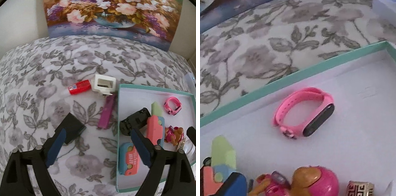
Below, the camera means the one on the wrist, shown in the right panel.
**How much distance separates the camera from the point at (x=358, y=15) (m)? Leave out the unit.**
0.294

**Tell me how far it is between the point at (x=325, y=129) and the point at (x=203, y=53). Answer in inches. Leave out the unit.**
11.6

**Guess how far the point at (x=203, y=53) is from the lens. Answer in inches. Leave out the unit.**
14.2

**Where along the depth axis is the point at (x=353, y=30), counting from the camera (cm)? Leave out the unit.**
27.8

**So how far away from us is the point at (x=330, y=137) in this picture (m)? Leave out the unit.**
0.199

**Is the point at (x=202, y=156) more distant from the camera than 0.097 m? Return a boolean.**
True

